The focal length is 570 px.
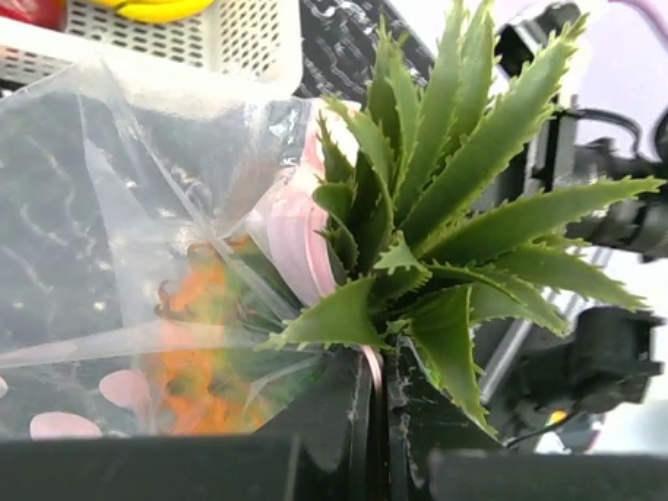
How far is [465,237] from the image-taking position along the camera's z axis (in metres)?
0.122

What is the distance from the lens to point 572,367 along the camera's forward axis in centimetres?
51.0

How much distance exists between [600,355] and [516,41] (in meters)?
0.291

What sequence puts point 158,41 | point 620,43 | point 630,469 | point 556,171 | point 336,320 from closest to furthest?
1. point 630,469
2. point 336,320
3. point 556,171
4. point 158,41
5. point 620,43

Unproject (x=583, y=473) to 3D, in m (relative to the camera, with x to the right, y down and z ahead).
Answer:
(0.015, 0.013, 0.032)

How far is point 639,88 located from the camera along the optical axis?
25.37 inches

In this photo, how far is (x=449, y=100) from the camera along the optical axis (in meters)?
0.115

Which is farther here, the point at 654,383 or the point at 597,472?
the point at 654,383

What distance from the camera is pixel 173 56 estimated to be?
0.523 metres

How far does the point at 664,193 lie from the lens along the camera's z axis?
31.4cm

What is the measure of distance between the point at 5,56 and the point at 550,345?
0.545m

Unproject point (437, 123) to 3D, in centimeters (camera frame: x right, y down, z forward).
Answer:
(2.1, -2.6, 11.5)

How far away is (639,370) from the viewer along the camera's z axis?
45.9 centimetres

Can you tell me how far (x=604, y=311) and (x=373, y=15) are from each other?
436 mm

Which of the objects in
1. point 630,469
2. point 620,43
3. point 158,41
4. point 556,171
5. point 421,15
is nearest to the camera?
point 630,469

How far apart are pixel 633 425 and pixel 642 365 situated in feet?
0.833

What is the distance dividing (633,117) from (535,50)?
1.392 ft

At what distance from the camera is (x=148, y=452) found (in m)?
0.035

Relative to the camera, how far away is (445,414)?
0.089 meters

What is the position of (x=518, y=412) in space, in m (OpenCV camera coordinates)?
(0.189, 0.166, 0.562)

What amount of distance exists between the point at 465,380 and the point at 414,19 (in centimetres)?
70.0

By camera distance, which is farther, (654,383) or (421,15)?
(421,15)

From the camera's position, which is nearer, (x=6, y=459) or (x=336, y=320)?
(x=6, y=459)
